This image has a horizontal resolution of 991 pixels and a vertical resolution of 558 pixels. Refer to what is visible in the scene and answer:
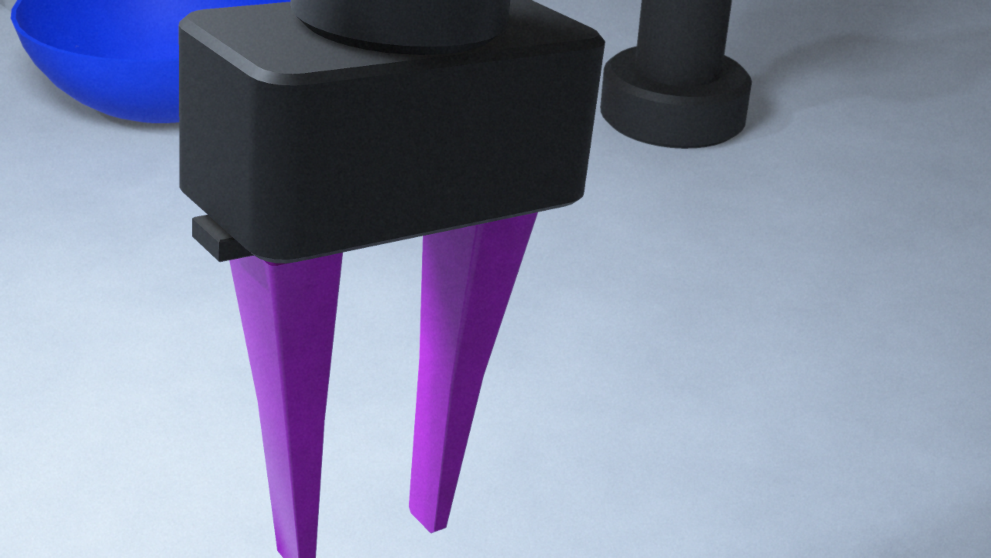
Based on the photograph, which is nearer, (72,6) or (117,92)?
(117,92)

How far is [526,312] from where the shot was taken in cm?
68.0

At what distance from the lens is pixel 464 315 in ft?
1.236

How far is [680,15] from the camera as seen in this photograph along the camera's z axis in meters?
0.821

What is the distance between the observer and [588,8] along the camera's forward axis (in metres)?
1.053

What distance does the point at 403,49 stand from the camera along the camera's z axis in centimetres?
31.3

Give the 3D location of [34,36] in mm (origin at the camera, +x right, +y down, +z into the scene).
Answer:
(-287, -151, 850)

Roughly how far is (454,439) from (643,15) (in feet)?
1.642

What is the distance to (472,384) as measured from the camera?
393 millimetres

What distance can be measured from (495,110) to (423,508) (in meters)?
0.141

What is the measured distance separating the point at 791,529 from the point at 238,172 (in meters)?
0.324

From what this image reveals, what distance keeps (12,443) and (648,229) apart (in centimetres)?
35.6

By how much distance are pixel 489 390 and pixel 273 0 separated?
0.390 metres

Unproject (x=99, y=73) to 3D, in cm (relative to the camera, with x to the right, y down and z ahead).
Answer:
(-22.7, -11.8, 78.0)

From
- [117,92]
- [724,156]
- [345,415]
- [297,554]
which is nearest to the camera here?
[297,554]

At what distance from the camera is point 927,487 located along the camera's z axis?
0.578 metres

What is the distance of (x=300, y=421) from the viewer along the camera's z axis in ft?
1.181

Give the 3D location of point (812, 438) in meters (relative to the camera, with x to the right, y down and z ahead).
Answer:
(0.140, 0.070, 0.603)

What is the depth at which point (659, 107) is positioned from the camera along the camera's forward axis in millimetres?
833

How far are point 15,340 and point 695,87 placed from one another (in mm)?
430

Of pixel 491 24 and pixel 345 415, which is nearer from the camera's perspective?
pixel 491 24

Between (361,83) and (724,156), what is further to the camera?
(724,156)

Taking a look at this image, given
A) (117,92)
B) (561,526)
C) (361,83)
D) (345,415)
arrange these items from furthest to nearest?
1. (117,92)
2. (345,415)
3. (561,526)
4. (361,83)
